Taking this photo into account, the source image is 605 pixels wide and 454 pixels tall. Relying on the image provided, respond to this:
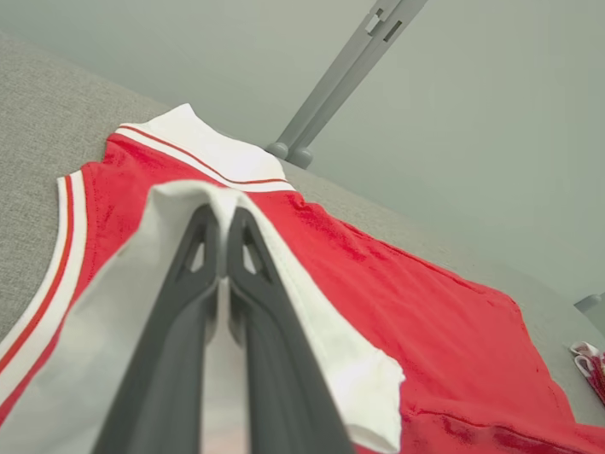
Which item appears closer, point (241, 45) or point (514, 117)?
point (241, 45)

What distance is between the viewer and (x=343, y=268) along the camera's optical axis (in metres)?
0.327

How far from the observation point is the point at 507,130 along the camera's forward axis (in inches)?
32.25

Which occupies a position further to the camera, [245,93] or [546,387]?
[245,93]

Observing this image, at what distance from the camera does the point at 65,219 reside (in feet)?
0.660

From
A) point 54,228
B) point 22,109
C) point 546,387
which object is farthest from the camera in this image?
point 546,387

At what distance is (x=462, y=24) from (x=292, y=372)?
72.5 cm

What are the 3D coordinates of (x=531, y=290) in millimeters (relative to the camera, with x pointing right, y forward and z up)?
(277, 590, -77)

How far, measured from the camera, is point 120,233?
213mm

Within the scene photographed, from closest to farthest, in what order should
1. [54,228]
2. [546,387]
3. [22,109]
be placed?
[54,228] → [22,109] → [546,387]

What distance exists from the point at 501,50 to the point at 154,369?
2.573ft

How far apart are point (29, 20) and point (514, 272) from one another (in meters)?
0.747

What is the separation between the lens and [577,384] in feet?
1.488

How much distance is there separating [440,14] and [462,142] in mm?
250

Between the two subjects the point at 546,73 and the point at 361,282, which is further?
the point at 546,73

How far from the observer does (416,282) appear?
384 mm

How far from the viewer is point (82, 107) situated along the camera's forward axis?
277mm

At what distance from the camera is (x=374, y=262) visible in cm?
35.9

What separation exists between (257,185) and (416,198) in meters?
0.629

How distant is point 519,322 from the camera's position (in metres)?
0.450

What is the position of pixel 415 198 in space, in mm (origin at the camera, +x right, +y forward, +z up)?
(219, 901, 60)

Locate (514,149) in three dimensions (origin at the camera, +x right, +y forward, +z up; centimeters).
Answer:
(38.0, 85.0, 14.4)

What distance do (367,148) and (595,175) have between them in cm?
46.5
